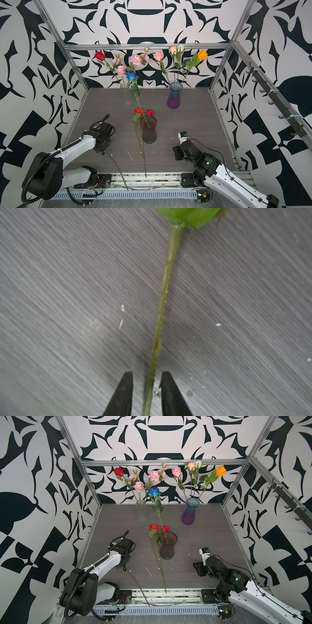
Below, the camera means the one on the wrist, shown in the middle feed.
With respect to the gripper tips, the lateral displacement of the white rose at (163, 288) is 0.6 inches right.
The axial distance from the jaws to the white rose at (163, 288) is 1.3 inches.
In the wrist camera image, the vertical offset of the white rose at (163, 288) from the gripper's pointing line is 1.9 inches up.
